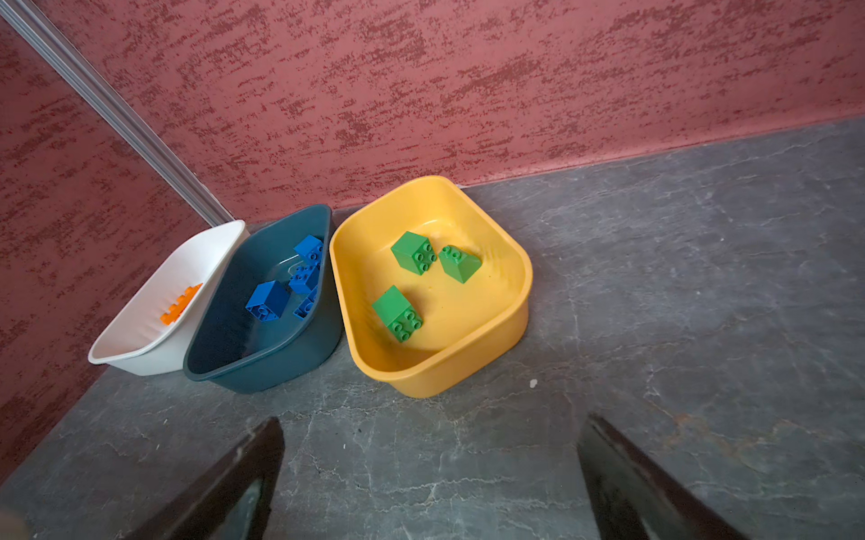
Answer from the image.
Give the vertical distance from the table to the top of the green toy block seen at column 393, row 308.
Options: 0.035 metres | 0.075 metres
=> 0.035 metres
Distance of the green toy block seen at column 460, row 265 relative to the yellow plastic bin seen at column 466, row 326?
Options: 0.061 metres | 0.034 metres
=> 0.061 metres
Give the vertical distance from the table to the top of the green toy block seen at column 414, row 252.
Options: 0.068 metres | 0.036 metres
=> 0.036 metres
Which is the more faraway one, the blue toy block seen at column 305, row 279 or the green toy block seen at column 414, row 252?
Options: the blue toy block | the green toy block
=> the blue toy block
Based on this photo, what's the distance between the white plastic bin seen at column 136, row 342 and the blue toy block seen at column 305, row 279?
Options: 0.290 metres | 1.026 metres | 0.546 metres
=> 0.290 metres
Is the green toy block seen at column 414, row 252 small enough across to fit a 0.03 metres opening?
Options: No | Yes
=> No
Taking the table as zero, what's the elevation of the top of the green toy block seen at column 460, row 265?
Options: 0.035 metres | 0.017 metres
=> 0.035 metres
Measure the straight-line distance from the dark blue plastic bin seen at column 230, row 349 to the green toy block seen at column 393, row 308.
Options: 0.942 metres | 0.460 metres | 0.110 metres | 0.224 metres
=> 0.224 metres
